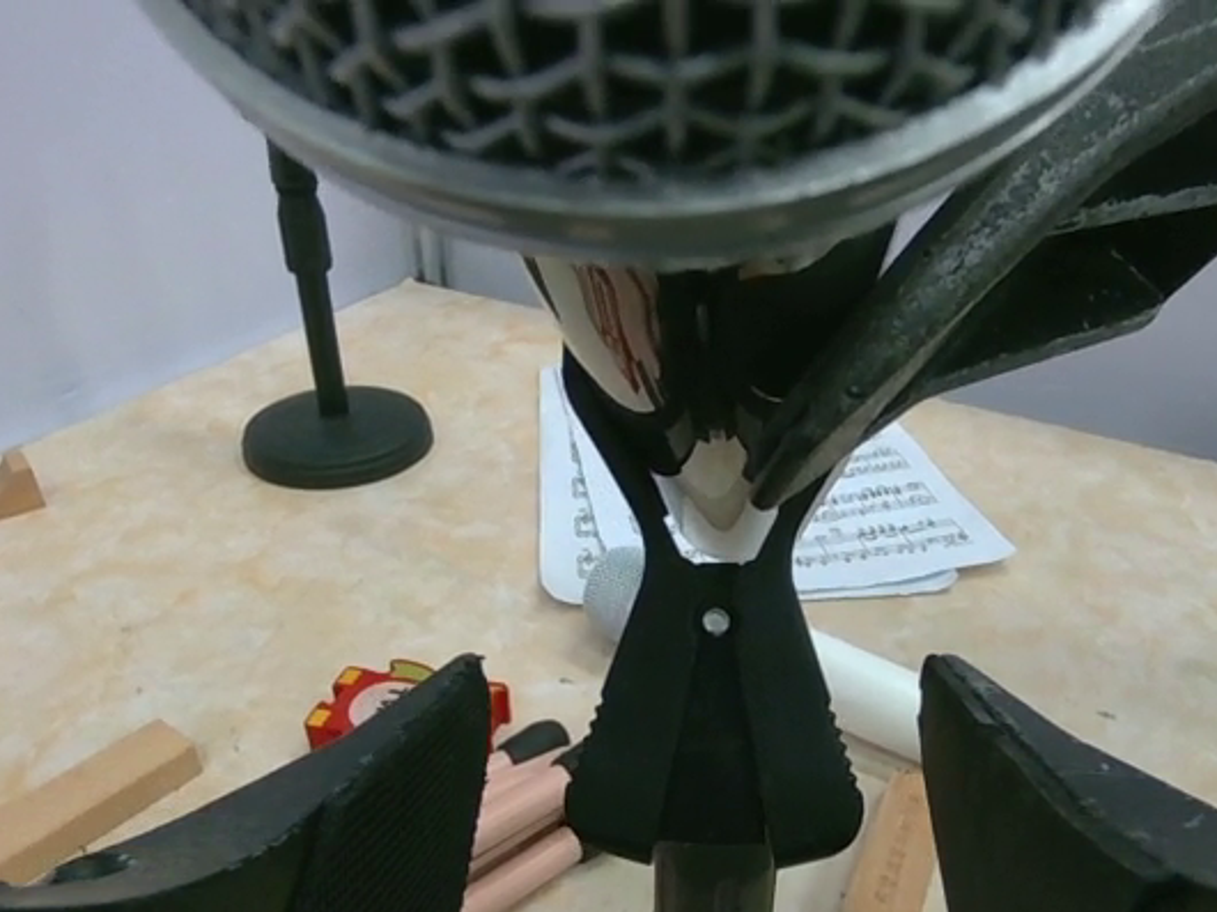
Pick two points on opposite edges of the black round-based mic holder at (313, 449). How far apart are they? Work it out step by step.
True span ≈ 10.7 cm
Opposite edges: (241, 449), (431, 427)
Span in pixels = sqrt((431 - 241)^2 + (449 - 427)^2) = 191 px
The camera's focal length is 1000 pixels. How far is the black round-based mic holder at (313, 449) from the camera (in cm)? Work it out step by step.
Depth = focal length * true span / span in pixels = 1000 * 10.7 / 191 = 56.0 cm
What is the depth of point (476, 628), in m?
0.464
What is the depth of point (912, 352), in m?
0.093
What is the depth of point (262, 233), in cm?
75.1
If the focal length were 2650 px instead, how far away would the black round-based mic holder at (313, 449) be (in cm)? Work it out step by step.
Depth = focal length * true span / span in pixels = 2650 * 10.7 / 191 = 148.5 cm
